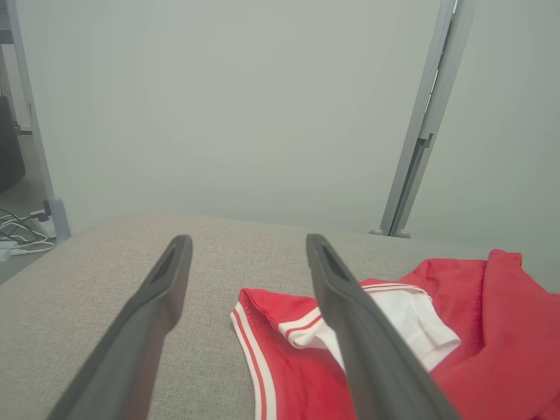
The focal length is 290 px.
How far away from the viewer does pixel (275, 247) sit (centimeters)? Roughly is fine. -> About 41 centimeters from the camera.
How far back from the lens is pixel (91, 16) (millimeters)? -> 632 millimeters from the camera.
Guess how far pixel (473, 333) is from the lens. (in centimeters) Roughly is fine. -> Estimated at 26 centimeters.
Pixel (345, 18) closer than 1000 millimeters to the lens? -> yes
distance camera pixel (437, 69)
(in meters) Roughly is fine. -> Somewhere near 0.68 meters.
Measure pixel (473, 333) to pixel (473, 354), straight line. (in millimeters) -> That's roughly 33 millimeters.
